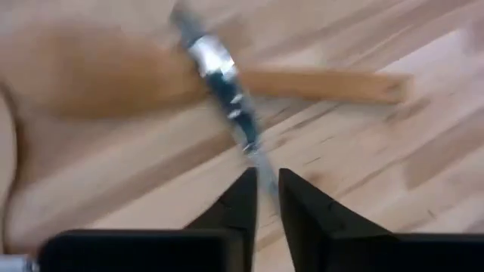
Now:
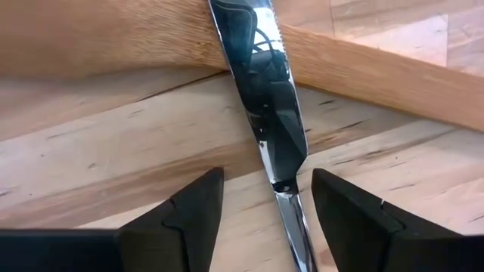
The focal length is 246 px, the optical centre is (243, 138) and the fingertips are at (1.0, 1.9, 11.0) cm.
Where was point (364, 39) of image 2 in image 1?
[279, 63]
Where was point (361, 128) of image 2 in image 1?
[289, 111]
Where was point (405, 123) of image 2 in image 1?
[313, 104]
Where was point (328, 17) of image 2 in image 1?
[258, 56]
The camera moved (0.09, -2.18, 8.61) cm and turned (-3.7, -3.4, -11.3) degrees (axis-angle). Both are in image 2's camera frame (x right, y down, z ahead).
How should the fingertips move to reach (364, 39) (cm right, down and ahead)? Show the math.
Match in image 1: (279, 63)
Lens distortion: small
Without the rotation = (279, 63) rotated by (3.7, 3.4, 11.3) degrees = (311, 55)
Parallax in x = 311 − 364 = -53 px
Pixels from centre = 311 − 243 = 68 px
Depth = (focal length × move right − pixels from centre × move ahead) ÷ parallax = (246 × 0.09 − 68 × 8.61) ÷ (-53) = (22.14 − 585.48) ÷ (-53) = -563.34 ÷ (-53) = 10.6 cm
Right of the camera = (x − centre x) × depth ÷ focal length = (364 − 243) × 10.6 ÷ 246 = 5.2 cm
Down from the camera = (y − centre y) × depth ÷ focal length = (39 − 138) × 10.6 ÷ 246 = -4.3 cm
Offset = (right, down, depth) − fingertips = (5.2, -4.3, 10.6) − (1.0, 1.9, 11.0) = (4.2, -6.2, -0.4) cm
Would closing now pinch that exact spot? no
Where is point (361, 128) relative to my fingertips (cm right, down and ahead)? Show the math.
Match in image 1: (289, 111)
Lens distortion: small
Without the rotation = (289, 111) rotated by (3.7, 3.4, 11.3) degrees = (311, 106)
Parallax in x = 311 − 361 = -50 px
Pixels from centre = 311 − 243 = 68 px
Depth = (focal length × move right − pixels from centre × move ahead) ÷ parallax = (246 × 0.09 − 68 × 8.61) ÷ (-50) = (22.14 − 585.48) ÷ (-50) = -563.34 ÷ (-50) = 11.3 cm
Right of the camera = (x − centre x) × depth ÷ focal length = (361 − 243) × 11.3 ÷ 246 = 5.4 cm
Down from the camera = (y − centre y) × depth ÷ focal length = (128 − 138) × 11.3 ÷ 246 = -0.5 cm
Offset = (right, down, depth) − fingertips = (5.4, -0.5, 11.3) − (1.0, 1.9, 11.0) = (4.4, -2.4, 0.3) cm
Would closing now pinch that exact spot? no
